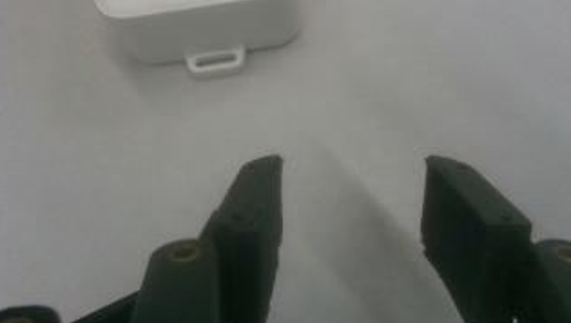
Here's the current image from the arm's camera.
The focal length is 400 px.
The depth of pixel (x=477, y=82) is fourteen centimetres.
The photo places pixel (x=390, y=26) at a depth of sixteen centimetres.
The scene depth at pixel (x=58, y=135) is fifteen centimetres.
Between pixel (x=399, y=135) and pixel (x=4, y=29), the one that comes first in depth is pixel (x=399, y=135).
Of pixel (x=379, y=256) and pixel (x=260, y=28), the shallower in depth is pixel (x=379, y=256).
